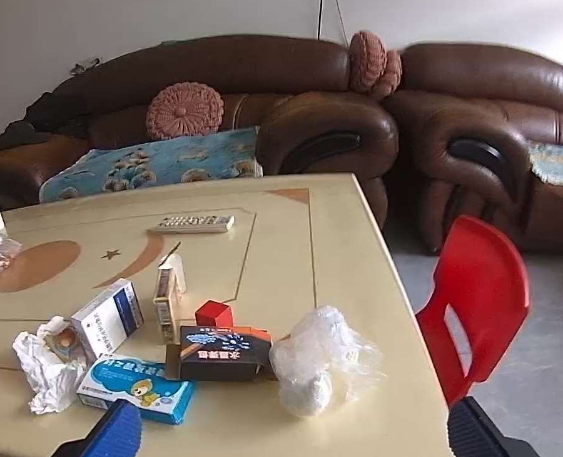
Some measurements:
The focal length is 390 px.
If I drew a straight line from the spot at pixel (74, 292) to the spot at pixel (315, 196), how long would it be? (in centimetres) Around 51.1 centimetres, point to point.
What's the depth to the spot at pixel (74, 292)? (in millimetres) It's roughly 530 millimetres from the lens.
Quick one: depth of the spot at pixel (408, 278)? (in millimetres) The camera is 1350 millimetres from the spot at pixel (408, 278).
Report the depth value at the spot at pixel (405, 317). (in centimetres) It's roughly 42.9 centimetres from the lens.
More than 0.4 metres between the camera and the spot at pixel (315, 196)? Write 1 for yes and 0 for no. 1
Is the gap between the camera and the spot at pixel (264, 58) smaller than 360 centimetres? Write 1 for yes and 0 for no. 1
